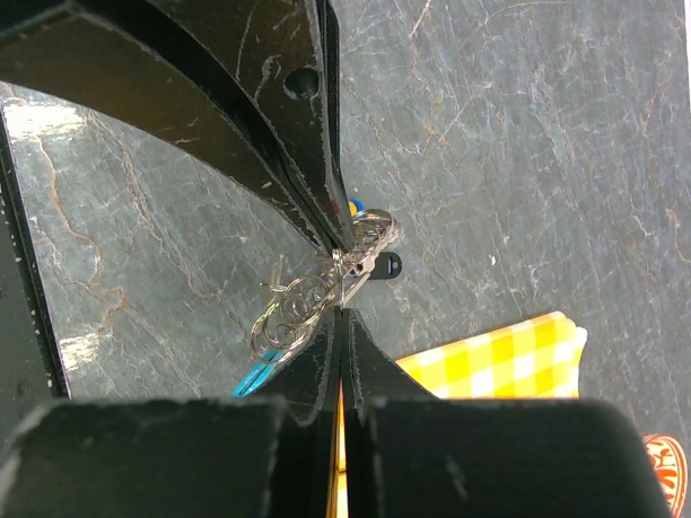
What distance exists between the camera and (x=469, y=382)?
395 millimetres

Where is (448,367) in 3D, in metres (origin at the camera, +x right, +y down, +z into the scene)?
(0.090, 0.094, 0.382)

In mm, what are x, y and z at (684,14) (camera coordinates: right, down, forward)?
(409, -295, 525)

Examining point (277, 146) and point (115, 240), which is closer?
point (277, 146)

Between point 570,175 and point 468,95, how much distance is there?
0.492ft

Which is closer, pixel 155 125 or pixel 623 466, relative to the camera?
pixel 623 466

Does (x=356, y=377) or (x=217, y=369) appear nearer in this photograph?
(x=356, y=377)

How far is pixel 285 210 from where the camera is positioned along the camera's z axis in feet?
0.432

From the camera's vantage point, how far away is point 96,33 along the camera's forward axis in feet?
0.199

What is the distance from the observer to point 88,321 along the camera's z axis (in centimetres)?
27.3

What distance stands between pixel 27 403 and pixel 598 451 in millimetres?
316

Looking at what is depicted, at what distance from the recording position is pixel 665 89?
515mm

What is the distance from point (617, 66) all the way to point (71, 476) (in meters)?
0.592

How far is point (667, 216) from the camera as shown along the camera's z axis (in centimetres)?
52.8

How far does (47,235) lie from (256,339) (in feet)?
0.477

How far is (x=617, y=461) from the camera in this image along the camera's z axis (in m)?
0.031

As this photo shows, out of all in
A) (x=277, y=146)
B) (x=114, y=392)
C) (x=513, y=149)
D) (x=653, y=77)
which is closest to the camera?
(x=277, y=146)

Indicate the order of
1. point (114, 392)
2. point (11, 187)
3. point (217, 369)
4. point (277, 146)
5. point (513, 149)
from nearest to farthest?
point (277, 146)
point (11, 187)
point (114, 392)
point (217, 369)
point (513, 149)

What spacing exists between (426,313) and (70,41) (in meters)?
0.347

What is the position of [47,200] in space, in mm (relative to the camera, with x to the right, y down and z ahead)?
(-177, -35, 261)

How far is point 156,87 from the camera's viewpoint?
0.078 m

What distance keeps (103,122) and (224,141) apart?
0.218 m

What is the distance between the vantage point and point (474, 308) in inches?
15.91
